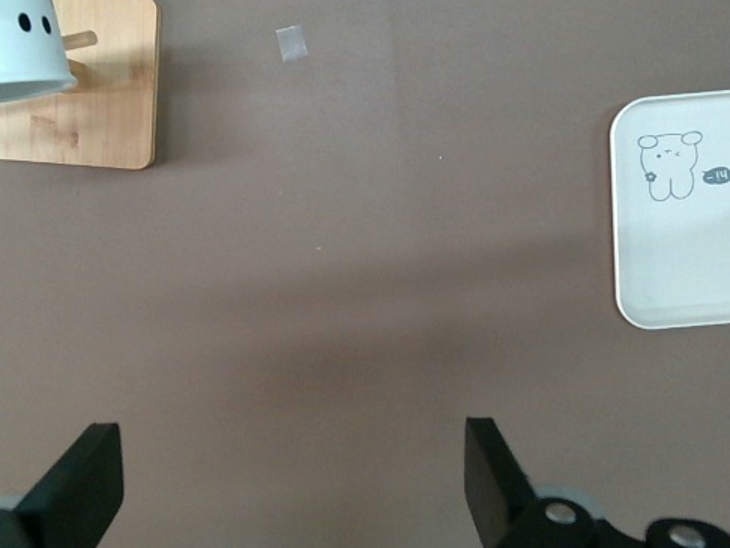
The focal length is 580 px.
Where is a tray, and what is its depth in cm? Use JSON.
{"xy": [711, 165], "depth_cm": 54.1}
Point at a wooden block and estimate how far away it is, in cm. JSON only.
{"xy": [99, 123], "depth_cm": 54.3}
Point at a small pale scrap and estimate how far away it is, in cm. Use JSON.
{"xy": [290, 38], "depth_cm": 54.1}
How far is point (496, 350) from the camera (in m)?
0.567
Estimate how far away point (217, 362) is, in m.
0.576
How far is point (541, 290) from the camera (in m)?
0.559
